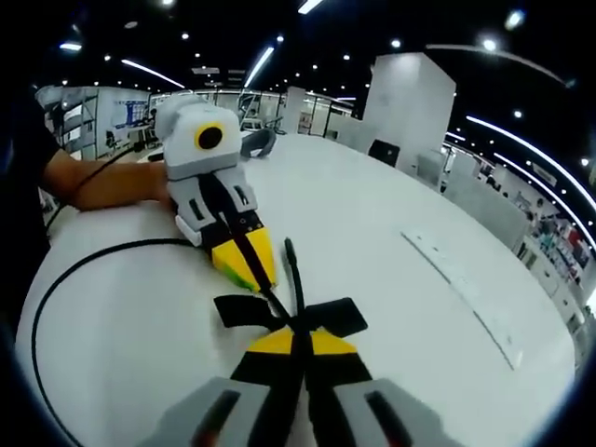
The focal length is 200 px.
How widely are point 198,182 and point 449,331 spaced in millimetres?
297

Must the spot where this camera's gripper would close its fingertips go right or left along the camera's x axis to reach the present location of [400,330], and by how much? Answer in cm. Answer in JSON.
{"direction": "right", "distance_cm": 7.9}

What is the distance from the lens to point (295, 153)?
704 mm

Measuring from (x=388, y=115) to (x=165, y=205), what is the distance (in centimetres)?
299.6

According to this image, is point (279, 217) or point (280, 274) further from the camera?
point (279, 217)

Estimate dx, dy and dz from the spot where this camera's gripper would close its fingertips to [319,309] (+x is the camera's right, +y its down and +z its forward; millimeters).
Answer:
(5, 5, 25)

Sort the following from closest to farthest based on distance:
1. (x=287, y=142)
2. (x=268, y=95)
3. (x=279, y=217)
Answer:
1. (x=279, y=217)
2. (x=287, y=142)
3. (x=268, y=95)

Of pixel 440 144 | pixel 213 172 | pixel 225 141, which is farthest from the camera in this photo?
pixel 440 144

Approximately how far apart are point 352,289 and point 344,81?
5949mm

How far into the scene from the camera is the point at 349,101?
532.8 centimetres

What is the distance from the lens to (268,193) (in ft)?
1.099

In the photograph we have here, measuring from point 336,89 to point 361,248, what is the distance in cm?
656.8

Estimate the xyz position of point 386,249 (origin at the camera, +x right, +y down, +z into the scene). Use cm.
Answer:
(12.0, 1.8, 25.4)

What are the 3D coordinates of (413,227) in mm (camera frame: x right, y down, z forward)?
(218, -16, 334)

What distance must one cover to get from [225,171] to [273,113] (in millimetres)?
7208

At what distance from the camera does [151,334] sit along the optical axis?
3.91 inches

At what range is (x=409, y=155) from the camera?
228.1 cm

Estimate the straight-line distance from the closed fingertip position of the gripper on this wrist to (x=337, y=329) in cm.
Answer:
2.7

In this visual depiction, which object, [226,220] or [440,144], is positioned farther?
[440,144]

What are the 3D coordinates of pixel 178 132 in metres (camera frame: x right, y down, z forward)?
(-0.103, -0.087, 0.126)

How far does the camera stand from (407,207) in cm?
43.1

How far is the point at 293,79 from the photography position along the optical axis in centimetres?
469.5

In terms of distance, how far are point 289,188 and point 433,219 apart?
1.193ft

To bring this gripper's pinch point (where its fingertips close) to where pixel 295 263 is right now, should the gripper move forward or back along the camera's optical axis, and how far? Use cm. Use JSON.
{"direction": "forward", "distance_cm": 6.0}

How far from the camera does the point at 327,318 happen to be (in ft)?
0.480

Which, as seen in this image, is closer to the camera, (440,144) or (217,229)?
(217,229)

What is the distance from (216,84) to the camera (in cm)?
497.9
